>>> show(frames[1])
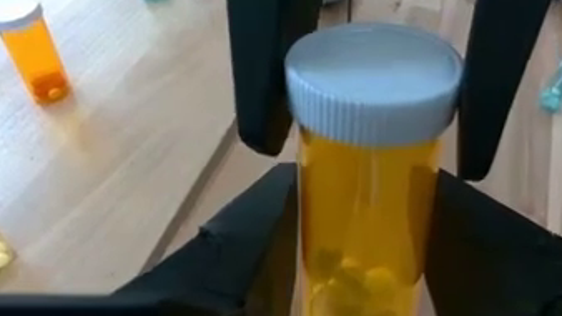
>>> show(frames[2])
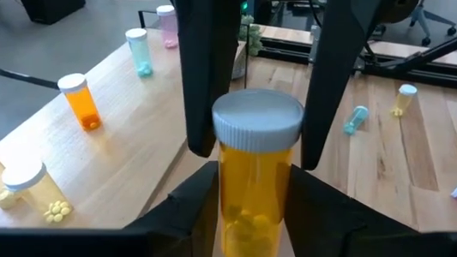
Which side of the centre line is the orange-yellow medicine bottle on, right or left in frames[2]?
Left.
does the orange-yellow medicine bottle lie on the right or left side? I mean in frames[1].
Left.
